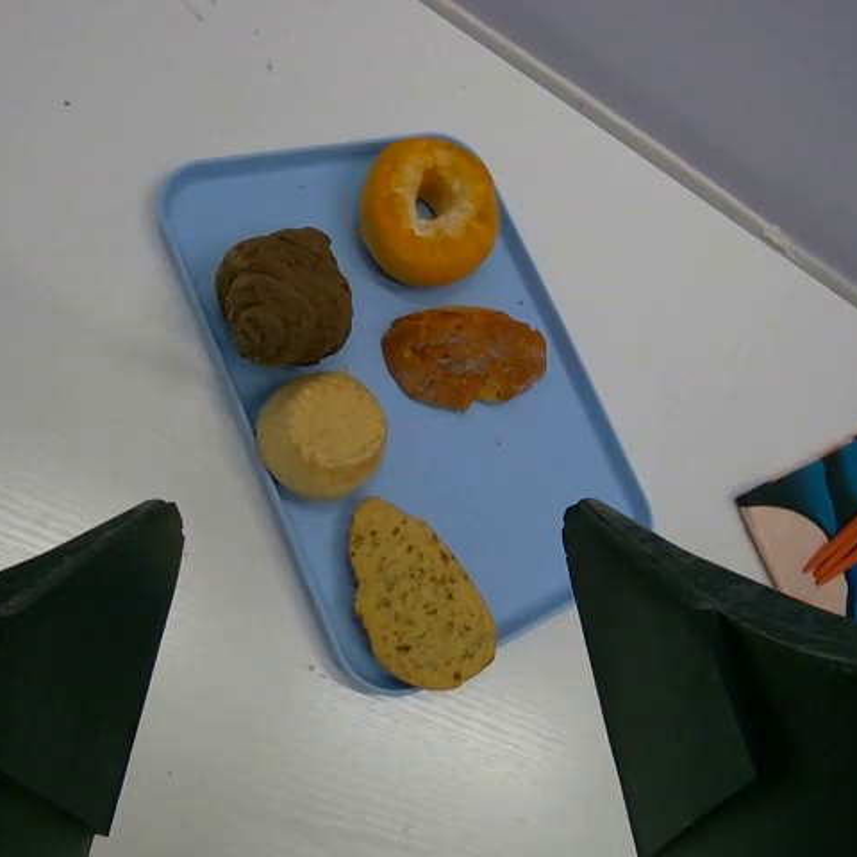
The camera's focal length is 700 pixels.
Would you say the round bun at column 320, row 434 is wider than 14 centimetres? no
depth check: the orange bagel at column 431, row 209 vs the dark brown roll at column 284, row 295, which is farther the orange bagel
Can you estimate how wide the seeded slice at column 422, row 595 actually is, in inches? 2.3 inches
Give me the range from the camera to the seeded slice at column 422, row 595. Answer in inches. 13.6 inches
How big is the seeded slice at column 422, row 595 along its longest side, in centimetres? 9.8 centimetres
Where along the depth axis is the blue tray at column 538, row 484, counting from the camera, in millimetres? 417 millimetres
